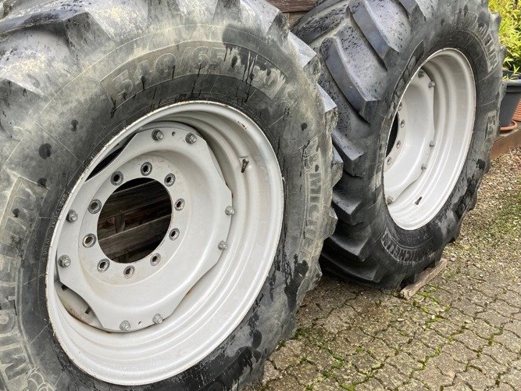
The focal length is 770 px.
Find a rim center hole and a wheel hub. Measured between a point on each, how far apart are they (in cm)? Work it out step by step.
Rim center hole: at (134, 220), depth ≈ 271.4 cm
Wheel hub: at (176, 226), depth ≈ 234.7 cm
Offset across the image ≈ 16.4 cm
Depth offset = 271.4 − 234.7 = 36.7 cm
Total distance = √(offset across the image² + depth offset²) = √(16.4² + 36.7²) = 40.2 cm
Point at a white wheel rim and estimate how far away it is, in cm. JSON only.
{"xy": [198, 240], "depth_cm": 236.4}
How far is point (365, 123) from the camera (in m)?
2.52
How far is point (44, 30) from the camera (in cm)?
173.6
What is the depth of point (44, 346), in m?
1.86
